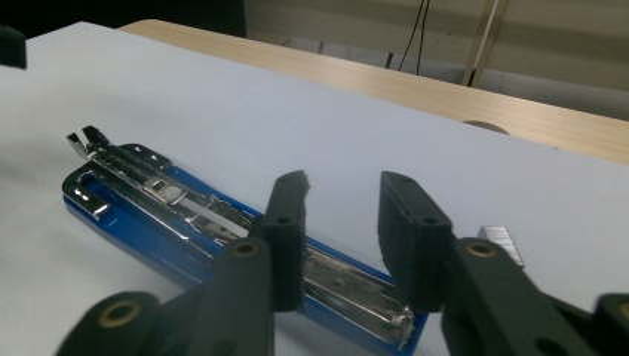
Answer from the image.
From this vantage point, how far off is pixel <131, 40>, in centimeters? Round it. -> 40 centimeters
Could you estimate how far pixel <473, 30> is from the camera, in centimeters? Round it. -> 116 centimeters
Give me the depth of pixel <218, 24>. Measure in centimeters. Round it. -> 109 centimeters
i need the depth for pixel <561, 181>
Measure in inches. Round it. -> 8 inches
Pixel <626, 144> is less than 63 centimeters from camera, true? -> yes
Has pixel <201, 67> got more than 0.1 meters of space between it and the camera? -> yes
